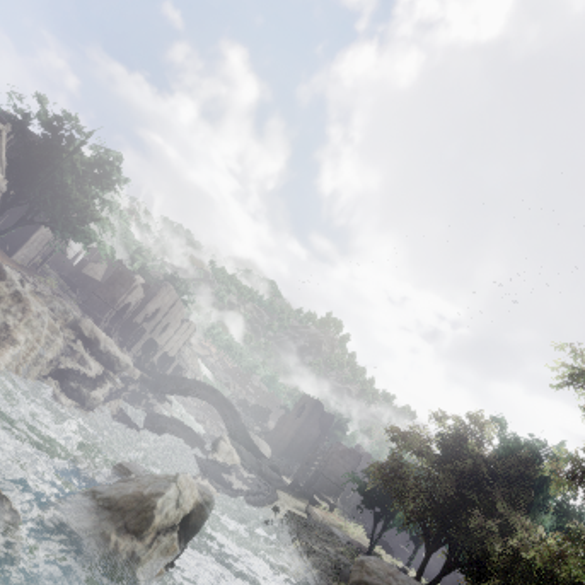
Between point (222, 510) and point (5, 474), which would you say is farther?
point (222, 510)

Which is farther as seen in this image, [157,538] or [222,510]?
[222,510]

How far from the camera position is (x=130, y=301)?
6398 centimetres

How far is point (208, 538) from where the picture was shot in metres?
28.7

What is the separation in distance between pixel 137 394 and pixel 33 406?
91.7ft

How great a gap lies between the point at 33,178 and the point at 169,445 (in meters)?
23.6

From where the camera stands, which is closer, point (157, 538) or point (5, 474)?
point (157, 538)

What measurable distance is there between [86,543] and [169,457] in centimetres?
2586

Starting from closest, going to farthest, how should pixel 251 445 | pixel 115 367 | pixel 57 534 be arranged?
1. pixel 57 534
2. pixel 115 367
3. pixel 251 445

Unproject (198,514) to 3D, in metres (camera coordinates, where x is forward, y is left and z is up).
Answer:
(20.68, 3.26, -7.69)

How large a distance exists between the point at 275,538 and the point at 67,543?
20699 millimetres

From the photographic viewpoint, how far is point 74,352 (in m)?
41.6

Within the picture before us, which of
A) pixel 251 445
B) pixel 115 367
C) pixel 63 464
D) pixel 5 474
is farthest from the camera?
pixel 251 445

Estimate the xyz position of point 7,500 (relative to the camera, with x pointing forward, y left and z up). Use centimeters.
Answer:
(1434, 685, -491)

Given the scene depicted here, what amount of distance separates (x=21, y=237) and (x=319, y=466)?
39.9 metres

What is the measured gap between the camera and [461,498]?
3053 cm

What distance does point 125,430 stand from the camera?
40.2m

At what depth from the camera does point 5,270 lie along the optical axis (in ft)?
107

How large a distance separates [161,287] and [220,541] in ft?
155

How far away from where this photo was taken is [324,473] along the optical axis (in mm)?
58809

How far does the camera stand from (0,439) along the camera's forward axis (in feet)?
73.9

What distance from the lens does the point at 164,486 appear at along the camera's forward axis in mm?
18161

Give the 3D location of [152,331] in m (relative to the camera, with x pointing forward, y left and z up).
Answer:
(80.68, 19.85, -5.09)
